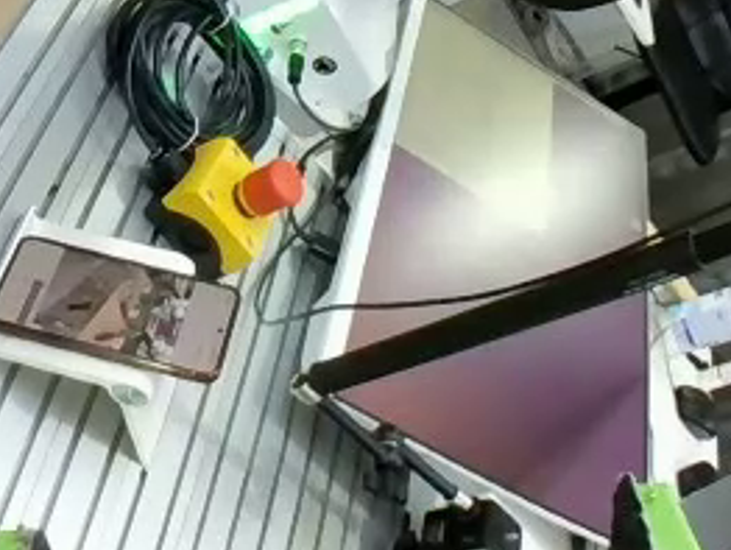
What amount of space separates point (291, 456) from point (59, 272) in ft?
0.89

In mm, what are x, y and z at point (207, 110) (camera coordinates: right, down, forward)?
(-128, -135, 811)

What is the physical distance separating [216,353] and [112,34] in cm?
30.4

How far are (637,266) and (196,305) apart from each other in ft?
0.87

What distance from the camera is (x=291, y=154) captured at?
907 millimetres

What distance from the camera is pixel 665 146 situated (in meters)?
3.47

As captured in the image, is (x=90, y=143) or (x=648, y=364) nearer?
(x=90, y=143)

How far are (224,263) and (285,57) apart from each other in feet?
0.75

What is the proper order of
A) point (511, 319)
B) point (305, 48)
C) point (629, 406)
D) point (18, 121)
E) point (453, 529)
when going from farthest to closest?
point (629, 406)
point (305, 48)
point (453, 529)
point (18, 121)
point (511, 319)

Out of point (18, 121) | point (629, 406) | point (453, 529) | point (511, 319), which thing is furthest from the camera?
point (629, 406)

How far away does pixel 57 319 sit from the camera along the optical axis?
59.1 cm

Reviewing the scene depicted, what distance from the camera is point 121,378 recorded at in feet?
1.94

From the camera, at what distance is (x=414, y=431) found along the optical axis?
29.82 inches

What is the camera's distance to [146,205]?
0.75m

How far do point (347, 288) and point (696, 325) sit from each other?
23.67 inches

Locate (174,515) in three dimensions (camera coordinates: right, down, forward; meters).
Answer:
(-0.129, 0.165, 0.671)

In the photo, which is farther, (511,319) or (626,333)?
(626,333)

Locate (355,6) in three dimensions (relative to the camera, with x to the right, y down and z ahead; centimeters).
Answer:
(-0.7, -23.7, 87.6)

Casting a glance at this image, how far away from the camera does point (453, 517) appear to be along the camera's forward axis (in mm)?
797

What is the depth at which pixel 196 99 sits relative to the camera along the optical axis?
0.81 m

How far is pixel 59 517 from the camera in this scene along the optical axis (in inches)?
23.25

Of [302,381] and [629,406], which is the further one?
[629,406]

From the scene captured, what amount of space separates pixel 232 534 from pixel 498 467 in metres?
0.24
